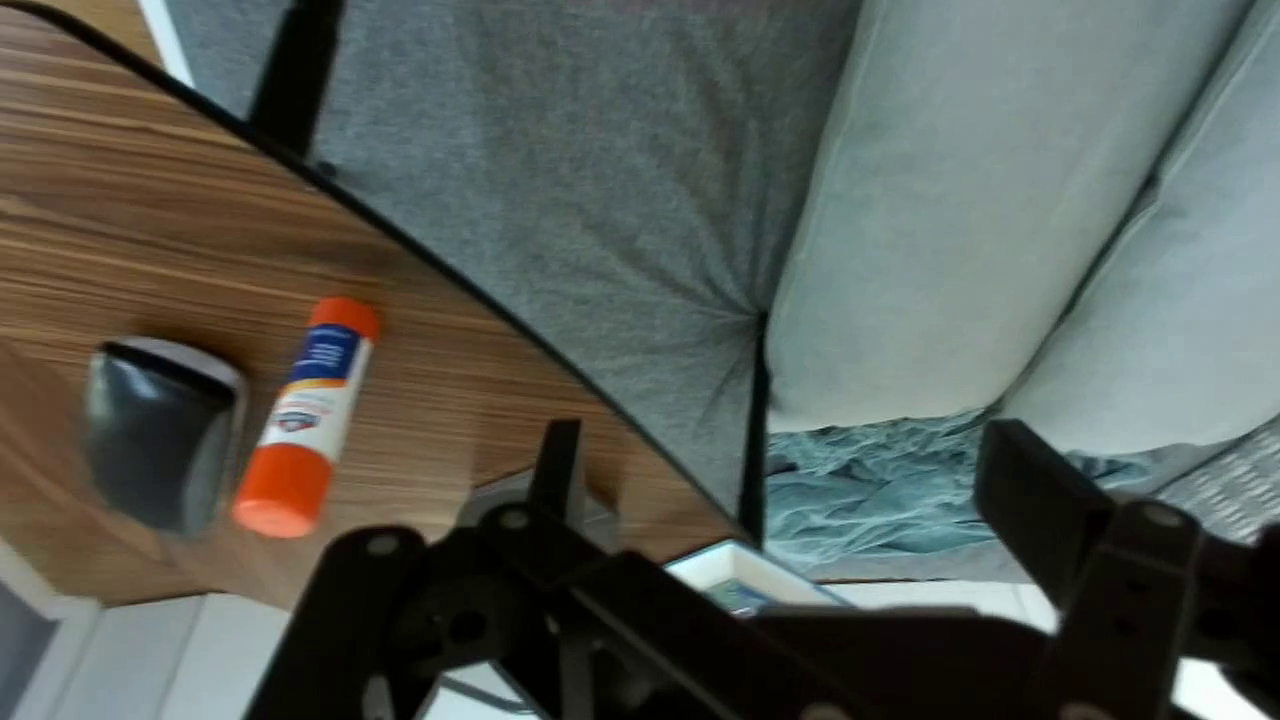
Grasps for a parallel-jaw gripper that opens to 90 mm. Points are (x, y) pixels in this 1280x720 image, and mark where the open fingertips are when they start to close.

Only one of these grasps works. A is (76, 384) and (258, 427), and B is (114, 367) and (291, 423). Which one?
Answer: A

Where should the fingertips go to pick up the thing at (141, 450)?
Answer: [[73, 403], [257, 451]]

